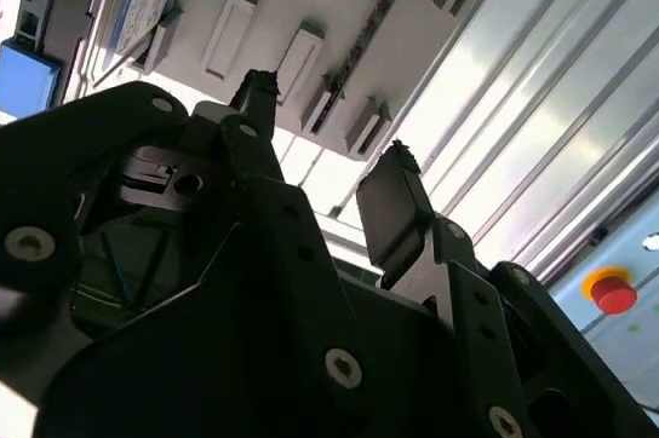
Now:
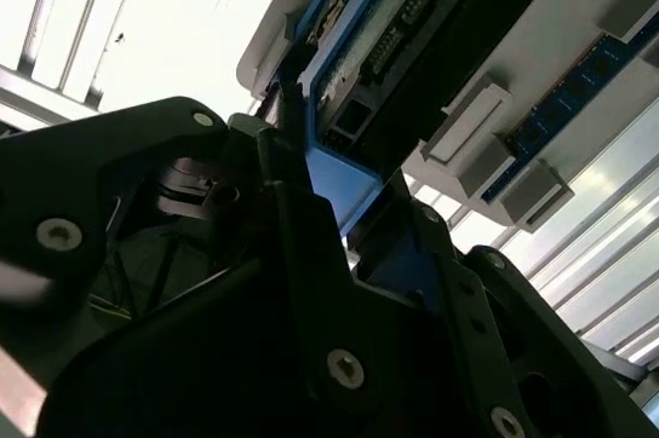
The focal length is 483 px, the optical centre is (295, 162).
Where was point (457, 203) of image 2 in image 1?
[311, 143]
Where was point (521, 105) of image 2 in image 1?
[340, 49]
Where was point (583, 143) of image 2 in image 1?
[403, 80]
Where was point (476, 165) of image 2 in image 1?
[311, 104]
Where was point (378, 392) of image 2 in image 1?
on the gripper
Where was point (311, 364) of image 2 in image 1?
on the gripper
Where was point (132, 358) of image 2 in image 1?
on the gripper
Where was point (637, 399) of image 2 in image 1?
hidden
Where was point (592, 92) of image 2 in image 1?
[376, 28]
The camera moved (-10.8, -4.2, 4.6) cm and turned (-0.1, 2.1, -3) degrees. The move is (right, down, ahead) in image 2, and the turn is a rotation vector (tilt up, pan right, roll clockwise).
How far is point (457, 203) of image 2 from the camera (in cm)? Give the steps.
Match in image 1: (311, 143)
Lens distortion: small
Corrected for the turn = (311, 143) rotated by (0.1, -2.1, 3) degrees = (294, 143)
Shift in x = 294 - 457 = -163 px
Pixels from centre = 294 - 295 = -1 px
Depth = (focal length * move right - pixels from centre * move ahead) / shift = (483 * (-10.8) - (-1) * 4.6) / (-163) = (-5216.4 - (-4.6)) / (-163) = -5211.8 / (-163) = 32.0 cm
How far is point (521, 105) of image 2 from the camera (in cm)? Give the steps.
Match in image 1: (340, 49)
Lens distortion: small
Corrected for the turn = (340, 49) rotated by (0.1, -2.1, 3) degrees = (328, 50)
Shift in x = 328 - 521 = -193 px
Pixels from centre = 328 - 295 = 33 px
Depth = (focal length * move right - pixels from centre * move ahead) / shift = (483 * (-10.8) - 33 * 4.6) / (-193) = (-5216.4 - 151.8) / (-193) = -5368.2 / (-193) = 27.8 cm
